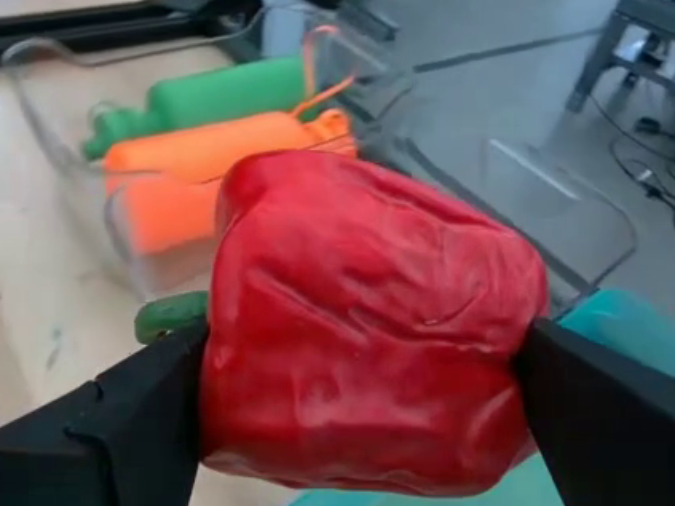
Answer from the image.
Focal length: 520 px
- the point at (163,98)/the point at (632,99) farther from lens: the point at (632,99)
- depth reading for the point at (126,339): 310 mm
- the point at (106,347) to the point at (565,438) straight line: 281 mm
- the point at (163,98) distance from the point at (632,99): 2854 mm
